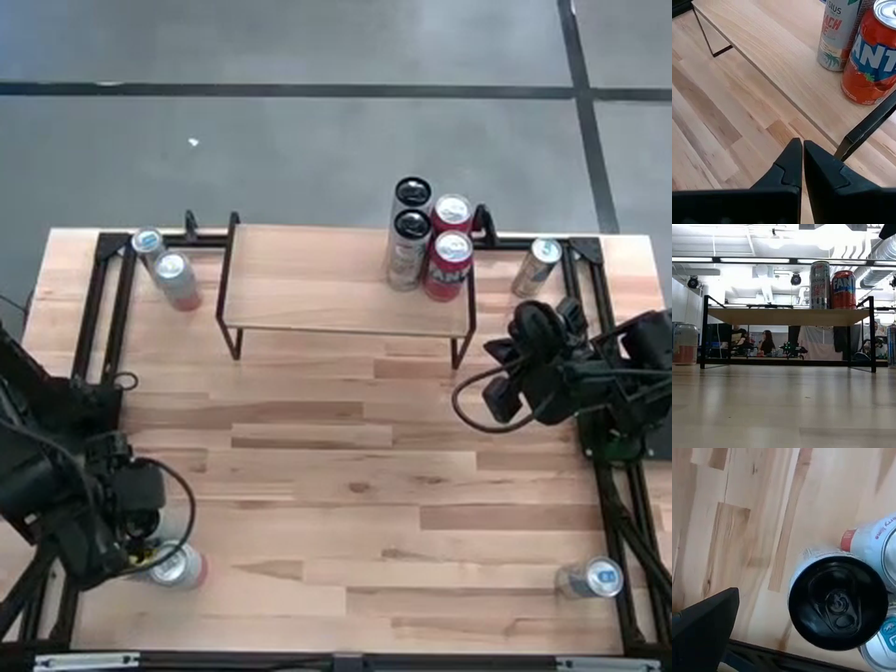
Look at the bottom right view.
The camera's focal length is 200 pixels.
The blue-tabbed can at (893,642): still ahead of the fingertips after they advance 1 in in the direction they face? Nope.
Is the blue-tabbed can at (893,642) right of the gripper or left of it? The answer is right.
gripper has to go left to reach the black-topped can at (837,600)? Nope.
